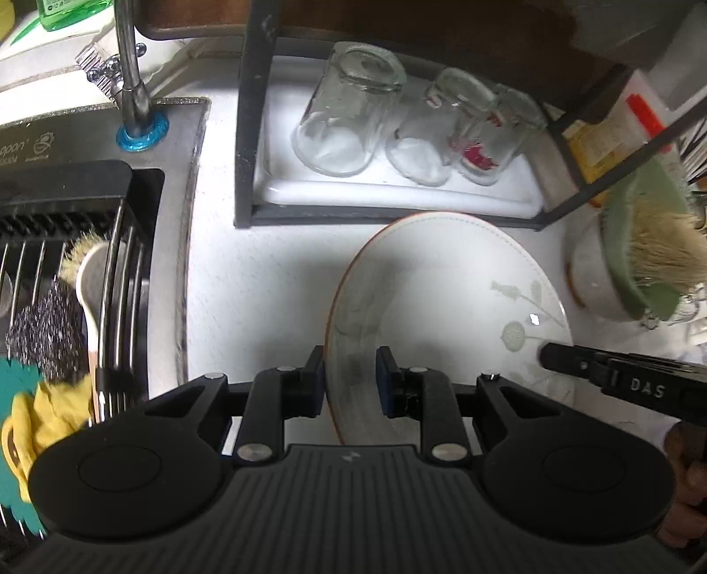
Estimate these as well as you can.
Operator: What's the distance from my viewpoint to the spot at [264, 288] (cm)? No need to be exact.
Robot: ~19 cm
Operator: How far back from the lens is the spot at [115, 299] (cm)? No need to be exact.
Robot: ~18 cm
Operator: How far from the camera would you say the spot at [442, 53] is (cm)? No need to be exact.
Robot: ~18 cm
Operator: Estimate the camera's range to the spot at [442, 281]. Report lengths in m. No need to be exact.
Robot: ~0.21 m
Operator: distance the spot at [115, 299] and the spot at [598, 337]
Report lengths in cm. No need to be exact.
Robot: ~45 cm
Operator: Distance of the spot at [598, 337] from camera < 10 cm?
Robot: No
